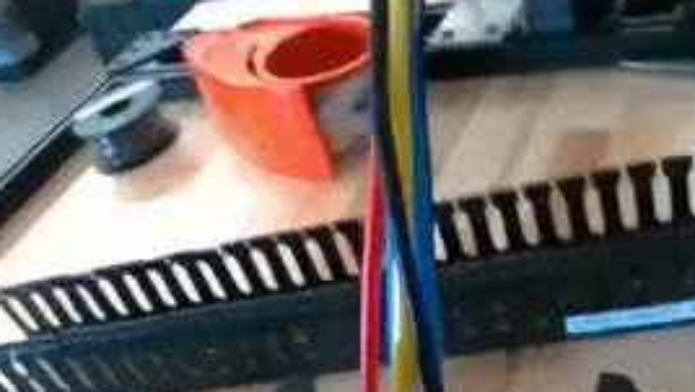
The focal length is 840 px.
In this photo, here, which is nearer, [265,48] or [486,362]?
[486,362]

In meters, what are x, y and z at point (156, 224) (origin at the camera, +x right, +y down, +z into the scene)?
(-0.122, 0.019, 0.544)

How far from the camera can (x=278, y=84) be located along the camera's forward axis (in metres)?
0.497

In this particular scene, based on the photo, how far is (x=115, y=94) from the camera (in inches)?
26.16

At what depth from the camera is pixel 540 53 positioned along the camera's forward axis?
0.519 metres

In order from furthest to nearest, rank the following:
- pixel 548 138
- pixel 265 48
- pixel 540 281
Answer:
pixel 265 48 > pixel 548 138 > pixel 540 281

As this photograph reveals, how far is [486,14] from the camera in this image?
22.56 inches

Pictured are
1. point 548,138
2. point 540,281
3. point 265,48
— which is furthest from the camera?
point 265,48

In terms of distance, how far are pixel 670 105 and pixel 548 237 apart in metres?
0.159

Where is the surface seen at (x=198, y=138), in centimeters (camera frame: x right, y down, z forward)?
(-10.8, -4.1, 62.4)

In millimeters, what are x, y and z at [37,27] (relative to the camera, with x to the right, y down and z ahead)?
(-1468, -792, 4103)

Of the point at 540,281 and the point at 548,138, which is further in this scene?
the point at 548,138

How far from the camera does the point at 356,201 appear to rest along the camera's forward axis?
48.8 cm

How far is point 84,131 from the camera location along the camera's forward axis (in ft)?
2.062

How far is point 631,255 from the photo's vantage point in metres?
0.314

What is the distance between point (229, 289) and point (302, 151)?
14.4 centimetres

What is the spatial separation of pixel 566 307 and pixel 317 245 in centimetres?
13.7

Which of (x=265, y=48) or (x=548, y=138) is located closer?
(x=548, y=138)

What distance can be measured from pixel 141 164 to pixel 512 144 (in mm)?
283

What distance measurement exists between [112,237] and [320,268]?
19.6 centimetres

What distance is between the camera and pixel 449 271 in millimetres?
333

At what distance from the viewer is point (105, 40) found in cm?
331.7
